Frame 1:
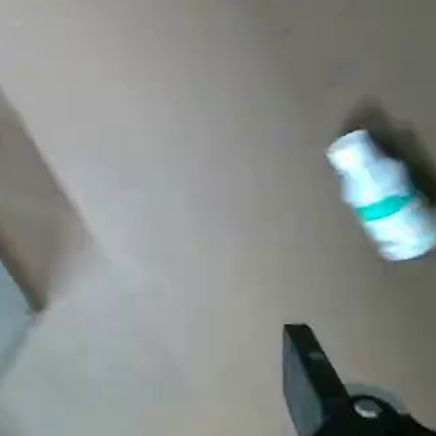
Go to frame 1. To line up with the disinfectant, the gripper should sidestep right.
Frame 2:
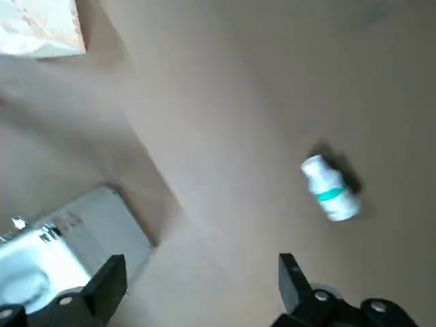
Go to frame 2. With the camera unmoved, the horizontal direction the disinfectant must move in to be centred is left.
